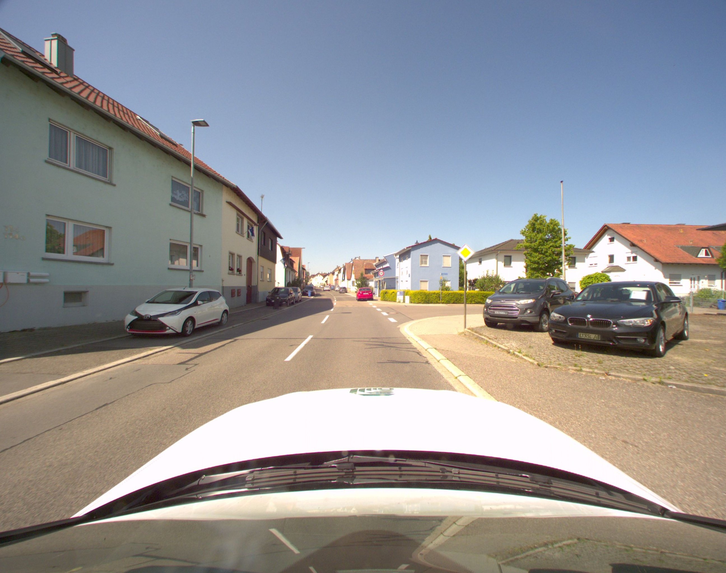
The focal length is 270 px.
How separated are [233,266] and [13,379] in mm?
13939

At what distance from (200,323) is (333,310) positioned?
9.88m

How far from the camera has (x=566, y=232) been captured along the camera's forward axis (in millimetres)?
14859

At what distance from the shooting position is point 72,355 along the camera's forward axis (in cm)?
582

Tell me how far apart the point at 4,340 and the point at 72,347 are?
1.74m

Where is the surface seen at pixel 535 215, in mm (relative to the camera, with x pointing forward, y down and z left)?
(15343, -3884, -9455)

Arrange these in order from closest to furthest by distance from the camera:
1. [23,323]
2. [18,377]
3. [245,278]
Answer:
[18,377], [23,323], [245,278]

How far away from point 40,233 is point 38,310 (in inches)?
88.1

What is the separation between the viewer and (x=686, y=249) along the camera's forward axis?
3130 cm

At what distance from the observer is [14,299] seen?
746 centimetres

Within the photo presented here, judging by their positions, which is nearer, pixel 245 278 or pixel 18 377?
pixel 18 377

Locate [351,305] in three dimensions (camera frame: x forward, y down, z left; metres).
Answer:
(22.86, 1.72, 1.35)

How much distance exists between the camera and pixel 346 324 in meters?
11.3

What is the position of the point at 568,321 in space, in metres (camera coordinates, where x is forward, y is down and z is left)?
(5.60, 0.74, -4.13)

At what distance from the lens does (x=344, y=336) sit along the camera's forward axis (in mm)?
8577

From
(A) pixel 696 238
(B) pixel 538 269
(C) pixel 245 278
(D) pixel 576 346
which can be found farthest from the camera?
(A) pixel 696 238

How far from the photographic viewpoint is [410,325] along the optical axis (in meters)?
10.6

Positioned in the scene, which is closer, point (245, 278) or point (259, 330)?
point (259, 330)

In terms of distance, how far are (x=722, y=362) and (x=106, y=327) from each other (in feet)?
49.1

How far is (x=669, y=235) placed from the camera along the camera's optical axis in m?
34.2

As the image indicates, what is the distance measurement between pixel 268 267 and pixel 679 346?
2862 centimetres

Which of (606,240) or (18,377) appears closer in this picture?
(18,377)

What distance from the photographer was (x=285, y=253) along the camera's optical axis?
43.7 m
